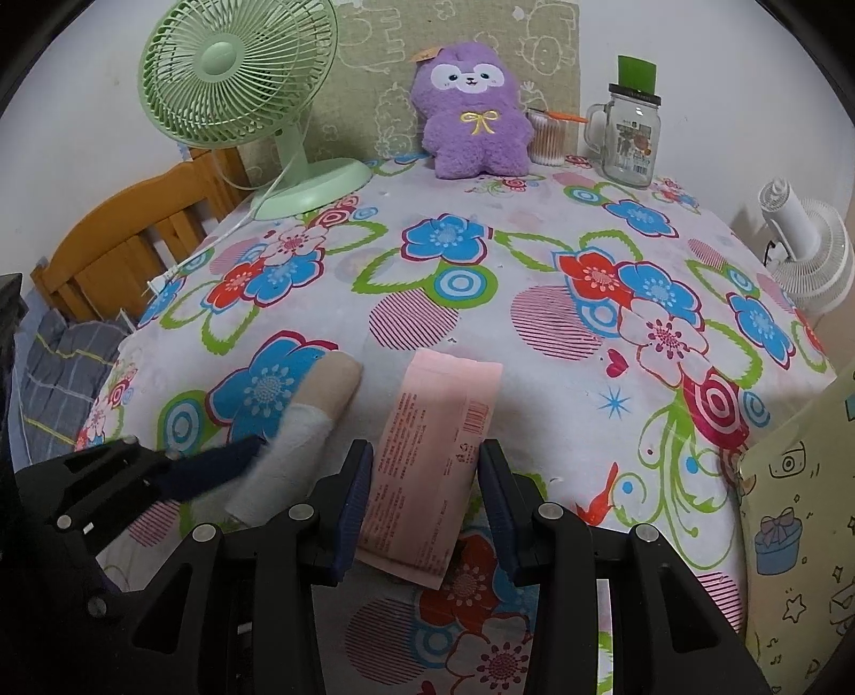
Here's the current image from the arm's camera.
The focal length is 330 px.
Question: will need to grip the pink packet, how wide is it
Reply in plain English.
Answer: To grasp the pink packet, the gripper must open about 0.038 m.

